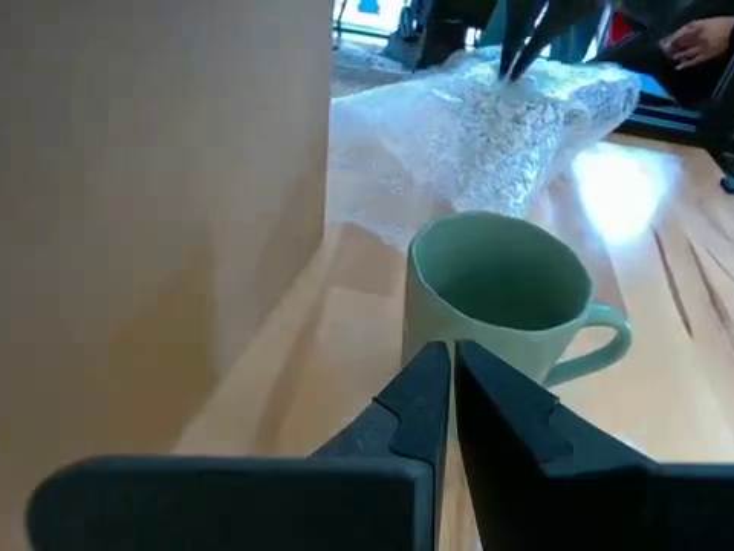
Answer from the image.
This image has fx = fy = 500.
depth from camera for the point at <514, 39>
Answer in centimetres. ~39.2 centimetres.
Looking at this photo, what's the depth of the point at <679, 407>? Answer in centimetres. ~28.3 centimetres.
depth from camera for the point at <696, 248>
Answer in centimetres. ~41.1 centimetres.
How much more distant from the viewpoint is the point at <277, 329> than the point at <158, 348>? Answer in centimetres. ~10.2 centimetres.
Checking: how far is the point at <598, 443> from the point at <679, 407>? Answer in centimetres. ~28.0 centimetres.
